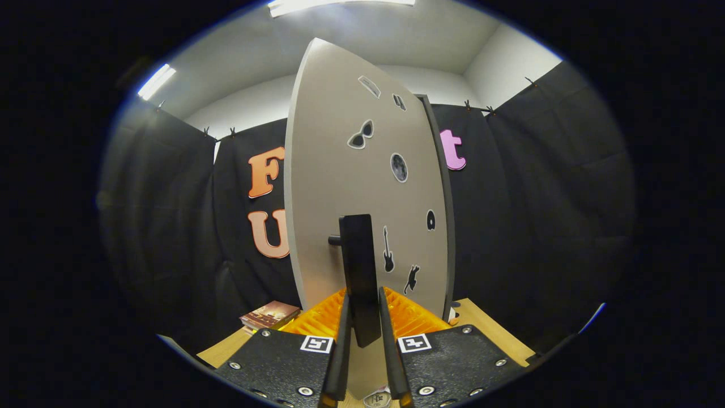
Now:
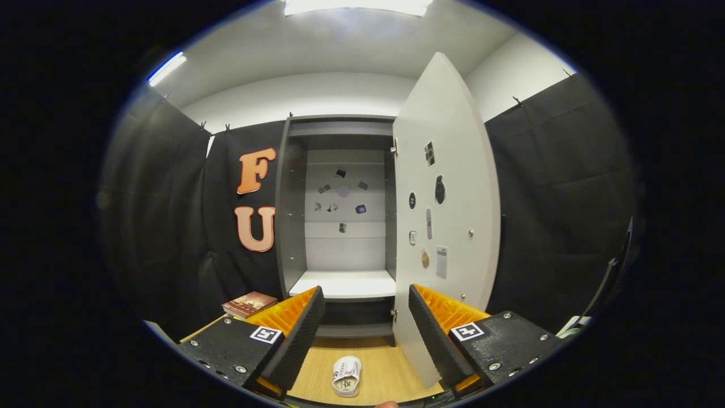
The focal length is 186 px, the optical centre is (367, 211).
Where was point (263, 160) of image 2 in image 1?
[273, 160]
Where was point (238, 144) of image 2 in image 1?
[246, 146]
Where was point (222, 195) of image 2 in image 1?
[234, 201]
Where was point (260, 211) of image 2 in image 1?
[275, 214]
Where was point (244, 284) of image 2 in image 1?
[265, 293]
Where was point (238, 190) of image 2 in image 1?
[249, 194]
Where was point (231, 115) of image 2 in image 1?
[237, 118]
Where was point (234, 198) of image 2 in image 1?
[246, 203]
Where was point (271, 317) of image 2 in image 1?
on the gripper
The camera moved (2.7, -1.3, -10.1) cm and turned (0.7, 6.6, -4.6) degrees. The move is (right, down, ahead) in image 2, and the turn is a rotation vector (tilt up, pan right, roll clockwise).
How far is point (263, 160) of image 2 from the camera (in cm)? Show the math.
Same point in image 1: (273, 160)
Lens distortion: too large to triangulate
Estimated depth ≈ 97.7 cm
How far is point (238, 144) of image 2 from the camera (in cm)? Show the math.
Same point in image 1: (246, 146)
Lens distortion: too large to triangulate
Estimated depth ≈ 97.1 cm
